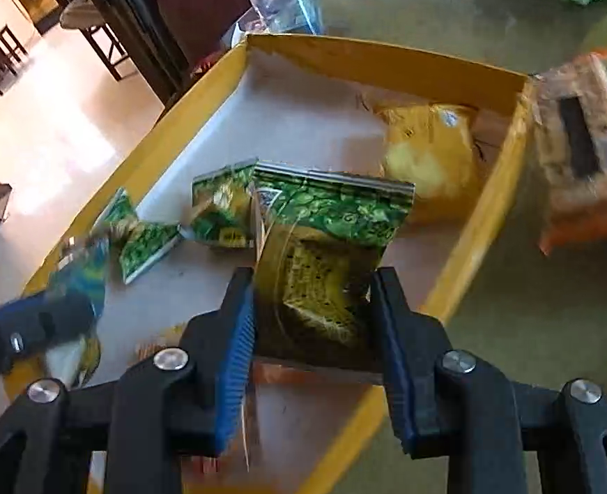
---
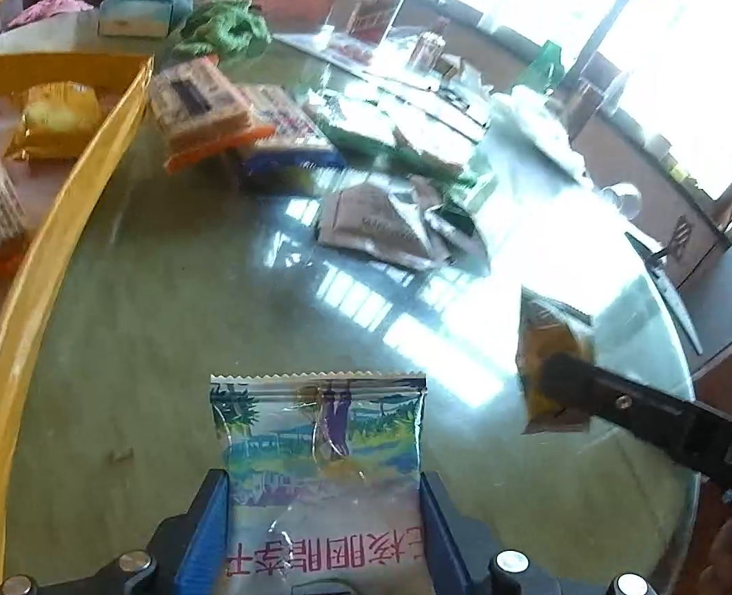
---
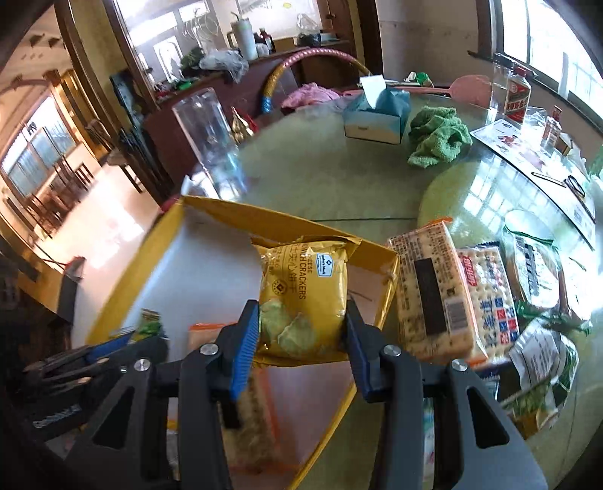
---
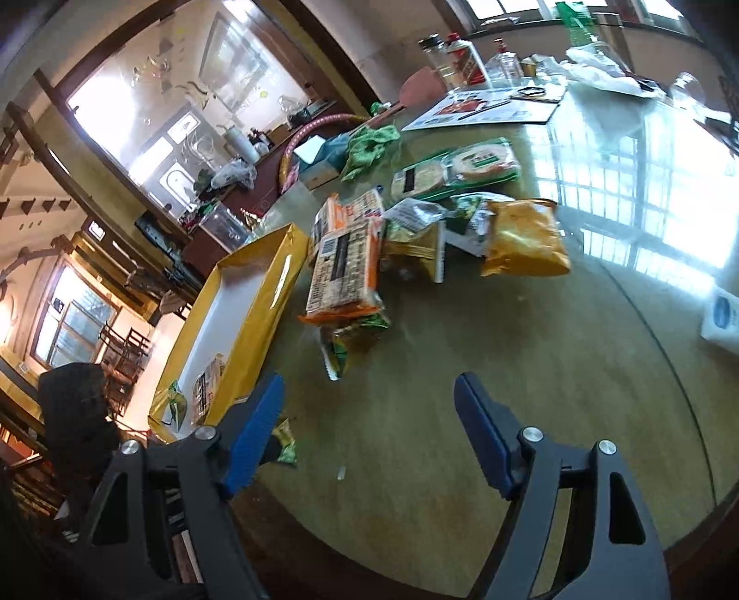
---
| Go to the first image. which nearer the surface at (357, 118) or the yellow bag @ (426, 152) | yellow bag @ (426, 152) |
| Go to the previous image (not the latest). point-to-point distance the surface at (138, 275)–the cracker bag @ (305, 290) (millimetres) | 191 |
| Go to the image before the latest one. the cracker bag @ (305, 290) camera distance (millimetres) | 115 |
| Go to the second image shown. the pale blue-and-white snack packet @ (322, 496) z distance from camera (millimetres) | 103 |
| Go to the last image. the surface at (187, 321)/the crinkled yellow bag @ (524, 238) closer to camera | crinkled yellow bag @ (524, 238) |
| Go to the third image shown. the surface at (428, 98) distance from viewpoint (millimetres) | 399 |
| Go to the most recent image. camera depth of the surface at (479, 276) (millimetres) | 246 |
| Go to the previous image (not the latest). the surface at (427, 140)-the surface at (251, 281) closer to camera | surface at (251, 281) |
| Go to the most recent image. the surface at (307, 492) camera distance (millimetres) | 208 |
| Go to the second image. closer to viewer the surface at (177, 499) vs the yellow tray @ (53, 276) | yellow tray @ (53, 276) |
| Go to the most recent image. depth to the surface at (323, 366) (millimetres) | 289 |
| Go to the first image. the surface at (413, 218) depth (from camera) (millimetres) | 209 |
